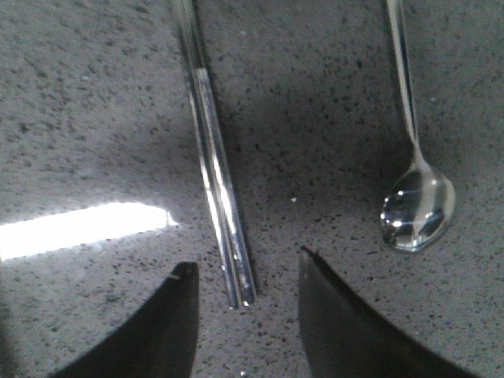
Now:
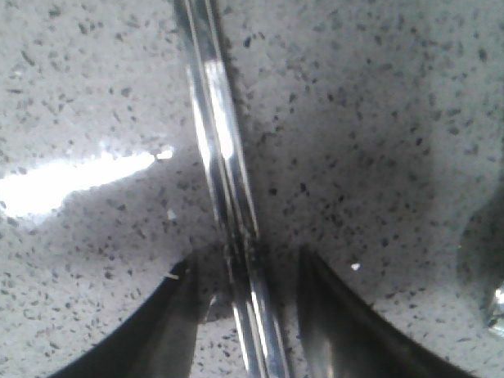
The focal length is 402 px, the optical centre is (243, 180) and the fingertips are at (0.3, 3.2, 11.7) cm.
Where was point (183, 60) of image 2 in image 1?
[183, 69]
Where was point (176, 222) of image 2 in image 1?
[177, 170]
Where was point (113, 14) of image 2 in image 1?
[142, 44]
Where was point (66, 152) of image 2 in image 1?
[110, 126]
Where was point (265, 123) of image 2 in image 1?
[232, 106]
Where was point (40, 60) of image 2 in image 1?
[99, 70]
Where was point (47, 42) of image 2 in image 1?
[104, 60]
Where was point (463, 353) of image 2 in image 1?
[373, 263]
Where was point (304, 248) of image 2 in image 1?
[259, 187]
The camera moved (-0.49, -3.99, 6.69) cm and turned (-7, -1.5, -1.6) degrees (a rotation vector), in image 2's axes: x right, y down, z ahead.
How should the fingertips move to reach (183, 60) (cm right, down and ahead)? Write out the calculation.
Same point in image 1: (183, 69)
Lens distortion: small
Without the rotation = (183, 69) rotated by (7, 1.5, 1.6) degrees = (195, 13)
Parallax in y = 13 - 60 = -47 px
Pixels from centre = 13 - 180 = -167 px
Depth = (focal length * move down - pixels from centre * move ahead) / parallax = (402 * (-3.99) - (-167) * 6.69) / (-47) = (-1603.98 - (-1117.23)) / (-47) = -486.75 / (-47) = 10.4 cm
Right of the camera = (x - centre x) * depth / focal length = (183 - 243) * 10.4 / 402 = -1.6 cm
Down from the camera = (y - centre y) * depth / focal length = (60 - 180) * 10.4 / 402 = -3.1 cm
Offset = (right, down, depth) - fingertips = (-1.6, -3.1, 10.4) - (0.3, 3.2, 11.7) = (-1.9, -6.3, -1.3) cm
If I closed now, would that point be between the fingertips? no
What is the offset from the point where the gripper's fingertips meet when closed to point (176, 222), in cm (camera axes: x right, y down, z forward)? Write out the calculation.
Same point in image 1: (177, 170)
Lens distortion: small
Without the rotation = (177, 170) rotated by (7, 1.5, 1.6) degrees = (188, 119)
Parallax in y = 119 - 222 = -103 px
Pixels from centre = 119 - 180 = -61 px
Depth = (focal length * move down - pixels from centre * move ahead) / parallax = (402 * (-3.99) - (-61) * 6.69) / (-103) = (-1603.98 - (-408.09)) / (-103) = -1195.89 / (-103) = 11.6 cm
Right of the camera = (x - centre x) * depth / focal length = (176 - 243) * 11.6 / 402 = -1.9 cm
Down from the camera = (y - centre y) * depth / focal length = (222 - 180) * 11.6 / 402 = 1.2 cm
Offset = (right, down, depth) - fingertips = (-1.9, 1.2, 11.6) - (0.3, 3.2, 11.7) = (-2.2, -2.0, -0.1) cm
If I closed now, would that point be between the fingertips? no
